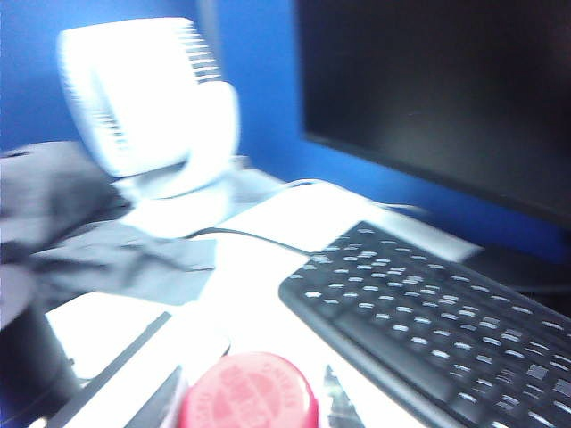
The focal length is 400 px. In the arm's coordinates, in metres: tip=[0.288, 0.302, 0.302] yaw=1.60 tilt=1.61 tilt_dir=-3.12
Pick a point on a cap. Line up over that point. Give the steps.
Cap: pixel (247, 387)
Spot straight below the gripper: (252, 370)
Offset right in the image ≈ 0.000 m
Offset up in the image ≈ -0.009 m
Image right, in the arm's axes = (cos(yaw), sin(yaw)) = (cos(1.60), sin(1.60)) = (-0.029, 1.000)
Image up, in the arm's axes = (-sin(yaw), cos(yaw)) = (-1.000, -0.029)
Move = offset right · image right + offset up · image up = 0.000 · (-0.029, 1.000) + (-0.009) · (-1.000, -0.029) = (0.009, 0.000) m
New position = tip + move = (0.288, 0.302) + (0.009, 0.000) = (0.297, 0.302) m
Distance to move = √(0.009² + 0.000²) = 0.009 m
Already lined up (within 0.02 m)? 0.009 < 0.02, so yes
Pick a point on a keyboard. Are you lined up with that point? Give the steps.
Keyboard: pixel (446, 321)
Spot straight below the gripper: (252, 370)
Offset right in the image ≈ 0.136 m
Offset up in the image ≈ 0.203 m
Image right, in the arm's axes = (cos(yaw), sin(yaw)) = (cos(1.60), sin(1.60)) = (-0.029, 1.000)
Image up, in the arm's axes = (-sin(yaw), cos(yaw)) = (-1.000, -0.029)
Move = offset right · image right + offset up · image up = 0.136 · (-0.029, 1.000) + 0.203 · (-1.000, -0.029) = (-0.207, 0.130) m
New position = tip + move = (0.288, 0.302) + (-0.207, 0.130) = (0.081, 0.432) m
Distance to move = √((-0.207)² + 0.130²) = 0.244 m
Lined up (within 0.02 m)? 0.244 ≥ 0.02, so no
